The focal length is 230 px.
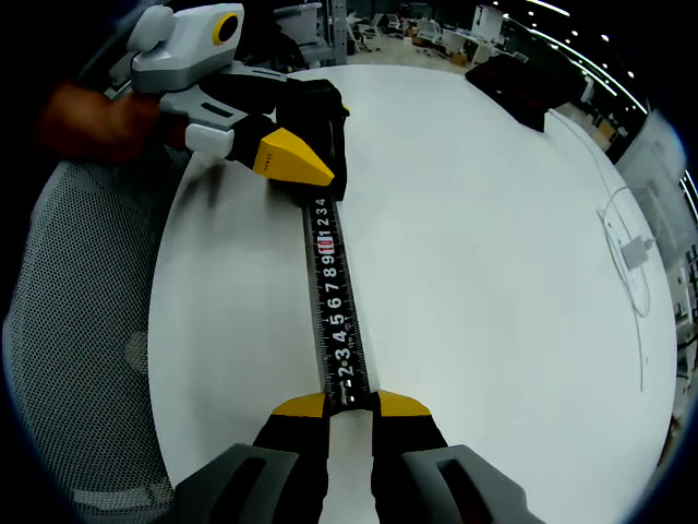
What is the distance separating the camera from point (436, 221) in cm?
17.1

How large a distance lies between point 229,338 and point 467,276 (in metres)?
0.173

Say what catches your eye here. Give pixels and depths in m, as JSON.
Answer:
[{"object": "extended numbered blade", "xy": [329, 295], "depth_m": 0.125}]

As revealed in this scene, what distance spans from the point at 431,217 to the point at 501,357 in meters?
0.119

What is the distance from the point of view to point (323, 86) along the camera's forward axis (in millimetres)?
128

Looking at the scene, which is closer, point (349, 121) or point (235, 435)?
point (235, 435)

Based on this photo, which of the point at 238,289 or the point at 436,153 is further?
the point at 436,153

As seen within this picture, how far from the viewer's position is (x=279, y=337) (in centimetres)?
13.9

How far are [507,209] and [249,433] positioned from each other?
0.280 meters

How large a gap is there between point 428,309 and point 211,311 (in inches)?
6.02

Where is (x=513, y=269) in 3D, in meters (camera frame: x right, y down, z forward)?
(0.131, -0.007, 0.155)

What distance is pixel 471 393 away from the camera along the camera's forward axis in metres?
0.123

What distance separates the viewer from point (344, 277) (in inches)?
5.10

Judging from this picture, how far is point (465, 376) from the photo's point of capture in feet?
0.419

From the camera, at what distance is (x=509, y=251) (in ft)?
0.528

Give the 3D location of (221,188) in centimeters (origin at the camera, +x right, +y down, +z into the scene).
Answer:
(-13.0, -8.9, 19.3)

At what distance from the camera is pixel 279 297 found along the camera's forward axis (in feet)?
0.491

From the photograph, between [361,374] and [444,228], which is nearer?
[361,374]
